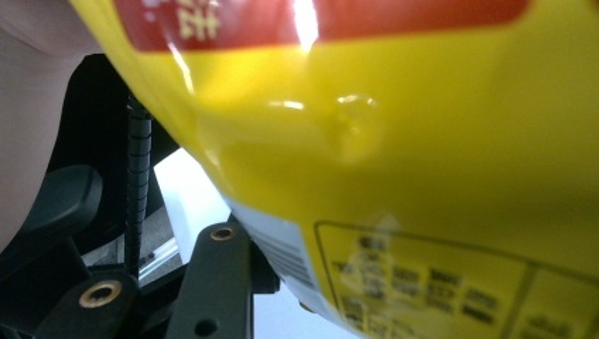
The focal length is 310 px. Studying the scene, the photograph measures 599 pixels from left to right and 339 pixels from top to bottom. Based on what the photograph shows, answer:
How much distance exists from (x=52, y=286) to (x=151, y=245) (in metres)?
1.154

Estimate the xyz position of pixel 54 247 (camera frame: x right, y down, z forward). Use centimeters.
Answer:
(-19.3, 6.2, 24.0)

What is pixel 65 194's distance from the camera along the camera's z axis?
236 mm

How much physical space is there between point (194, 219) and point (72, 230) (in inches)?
3.97

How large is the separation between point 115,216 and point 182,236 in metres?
1.117

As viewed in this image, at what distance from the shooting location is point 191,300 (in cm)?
6.7

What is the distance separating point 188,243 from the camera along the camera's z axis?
0.939ft

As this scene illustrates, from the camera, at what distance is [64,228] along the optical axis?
222 millimetres

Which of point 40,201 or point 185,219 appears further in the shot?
point 185,219

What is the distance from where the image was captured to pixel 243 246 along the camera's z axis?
8.9cm

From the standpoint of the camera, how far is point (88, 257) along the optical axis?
1.347 m

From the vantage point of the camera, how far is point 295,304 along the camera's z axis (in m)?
0.206

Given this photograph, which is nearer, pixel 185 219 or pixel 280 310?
pixel 280 310

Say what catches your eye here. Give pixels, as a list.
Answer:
- bag [394,141]

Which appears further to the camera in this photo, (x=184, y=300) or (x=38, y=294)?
(x=38, y=294)

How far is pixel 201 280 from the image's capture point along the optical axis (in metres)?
0.074

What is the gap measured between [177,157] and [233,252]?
1.110ft

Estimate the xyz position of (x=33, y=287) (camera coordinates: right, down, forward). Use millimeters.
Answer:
(-206, 92, 237)
